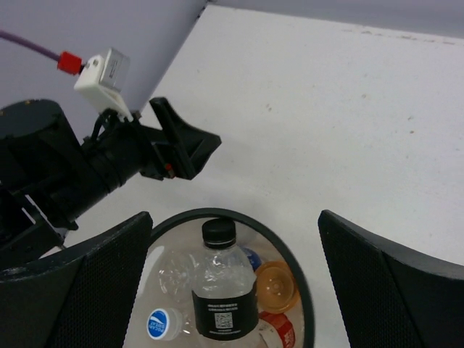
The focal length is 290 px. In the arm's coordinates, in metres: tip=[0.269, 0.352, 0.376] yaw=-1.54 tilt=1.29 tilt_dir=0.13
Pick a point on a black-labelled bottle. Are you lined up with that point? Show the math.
Black-labelled bottle: pixel (225, 280)
Where the gripper would land if it went straight down: (278, 246)
Offset right in the image ~ -0.050 m
Offset up in the image ~ -0.026 m
Image right, in the arm's axes = (cos(yaw), sin(yaw)) = (cos(-1.54), sin(-1.54)) = (0.031, -1.000)
Image up, in the arm's axes = (-sin(yaw), cos(yaw)) = (1.000, 0.031)
Move = offset right * image right + offset up * image up = -0.050 * (0.031, -1.000) + (-0.026) * (1.000, 0.031) = (-0.028, 0.049) m
Target = tip + move = (0.269, 0.352) + (-0.028, 0.049) = (0.241, 0.401) m
Length of the move = sqrt((-0.028)**2 + 0.049**2) = 0.056 m
Lined up (within 0.02 m)? 0.056 >= 0.02, so no
